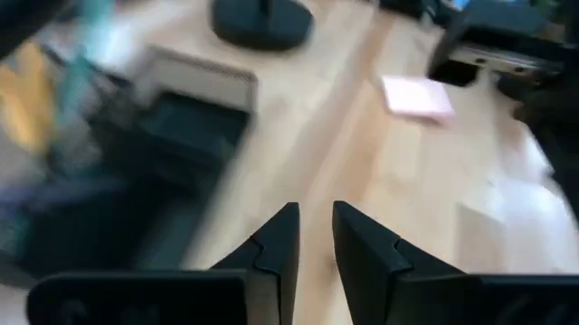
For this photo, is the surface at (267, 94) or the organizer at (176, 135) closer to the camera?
organizer at (176, 135)
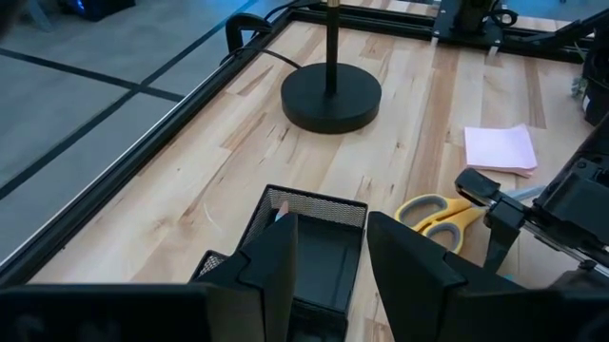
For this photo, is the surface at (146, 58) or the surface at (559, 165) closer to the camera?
surface at (559, 165)
